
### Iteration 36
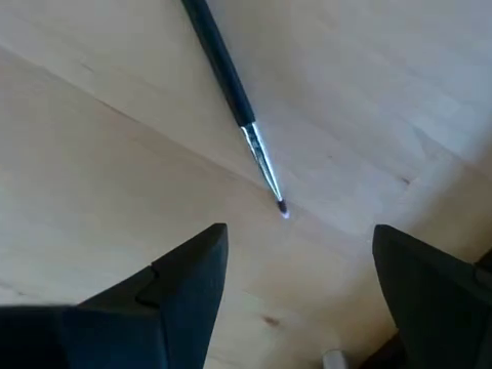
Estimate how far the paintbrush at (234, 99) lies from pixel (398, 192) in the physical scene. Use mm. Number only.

69


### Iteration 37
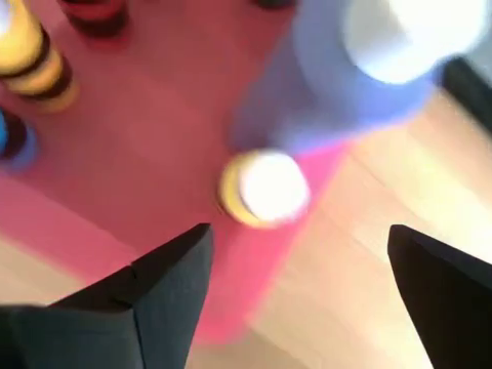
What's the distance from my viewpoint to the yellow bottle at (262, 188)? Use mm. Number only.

127

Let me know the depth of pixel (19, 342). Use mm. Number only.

38

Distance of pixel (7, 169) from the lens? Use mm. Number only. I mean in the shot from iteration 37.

200

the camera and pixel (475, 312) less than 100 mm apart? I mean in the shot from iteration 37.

Yes.

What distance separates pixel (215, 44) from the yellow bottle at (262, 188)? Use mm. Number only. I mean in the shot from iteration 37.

144

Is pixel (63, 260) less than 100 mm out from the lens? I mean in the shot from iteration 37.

No.

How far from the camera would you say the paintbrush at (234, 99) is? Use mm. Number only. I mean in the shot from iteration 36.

105

